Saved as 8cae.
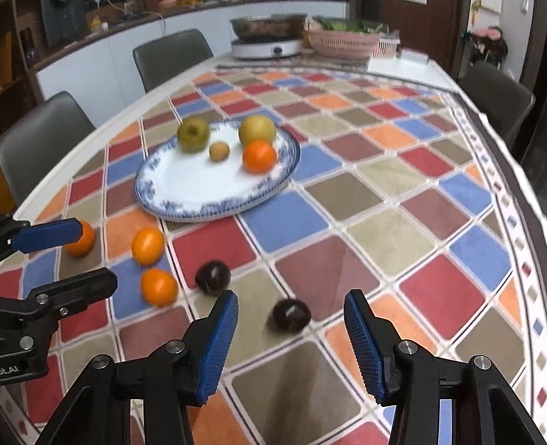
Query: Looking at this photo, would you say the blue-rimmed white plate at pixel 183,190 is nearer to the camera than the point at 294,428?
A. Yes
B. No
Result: B. No
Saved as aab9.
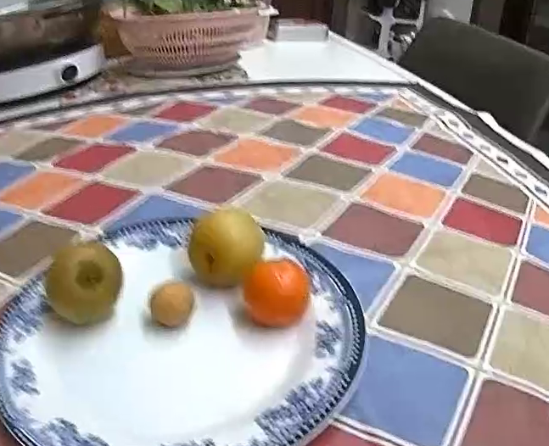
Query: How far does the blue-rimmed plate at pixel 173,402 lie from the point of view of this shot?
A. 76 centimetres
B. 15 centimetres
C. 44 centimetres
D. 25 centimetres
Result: D. 25 centimetres
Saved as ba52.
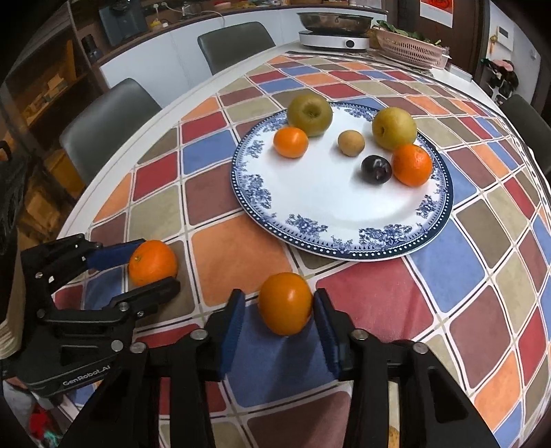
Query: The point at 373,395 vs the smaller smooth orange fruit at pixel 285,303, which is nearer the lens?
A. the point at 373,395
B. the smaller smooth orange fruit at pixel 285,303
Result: A. the point at 373,395
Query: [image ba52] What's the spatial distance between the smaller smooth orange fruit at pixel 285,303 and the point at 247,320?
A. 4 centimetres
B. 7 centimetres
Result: A. 4 centimetres
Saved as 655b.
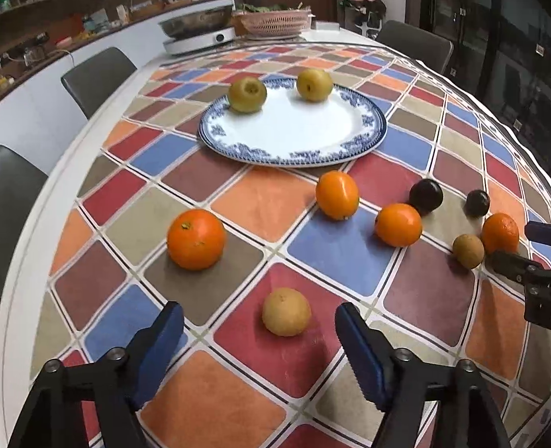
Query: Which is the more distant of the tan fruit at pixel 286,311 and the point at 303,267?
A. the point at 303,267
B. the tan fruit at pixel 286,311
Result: A. the point at 303,267
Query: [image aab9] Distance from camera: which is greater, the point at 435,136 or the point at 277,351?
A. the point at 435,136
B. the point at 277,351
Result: A. the point at 435,136
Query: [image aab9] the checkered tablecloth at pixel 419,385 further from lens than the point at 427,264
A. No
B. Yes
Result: A. No
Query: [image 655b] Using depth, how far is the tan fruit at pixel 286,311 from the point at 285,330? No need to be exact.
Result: 1 centimetre
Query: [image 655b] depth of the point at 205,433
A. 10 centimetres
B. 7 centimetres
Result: A. 10 centimetres
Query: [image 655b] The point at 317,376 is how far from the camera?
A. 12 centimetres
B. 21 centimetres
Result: A. 12 centimetres
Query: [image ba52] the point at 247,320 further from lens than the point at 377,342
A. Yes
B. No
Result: A. Yes
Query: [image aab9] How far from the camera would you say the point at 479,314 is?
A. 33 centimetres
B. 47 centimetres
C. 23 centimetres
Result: A. 33 centimetres
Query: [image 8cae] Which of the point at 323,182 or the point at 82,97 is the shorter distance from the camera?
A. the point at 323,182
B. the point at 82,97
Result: A. the point at 323,182
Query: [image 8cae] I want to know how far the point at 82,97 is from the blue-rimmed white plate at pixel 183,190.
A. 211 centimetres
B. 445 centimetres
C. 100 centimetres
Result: C. 100 centimetres
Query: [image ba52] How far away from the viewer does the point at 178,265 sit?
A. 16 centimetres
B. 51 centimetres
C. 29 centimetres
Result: A. 16 centimetres
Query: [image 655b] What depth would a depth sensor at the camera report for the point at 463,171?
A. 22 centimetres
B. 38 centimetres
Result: A. 22 centimetres
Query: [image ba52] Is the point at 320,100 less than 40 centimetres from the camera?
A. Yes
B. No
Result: A. Yes
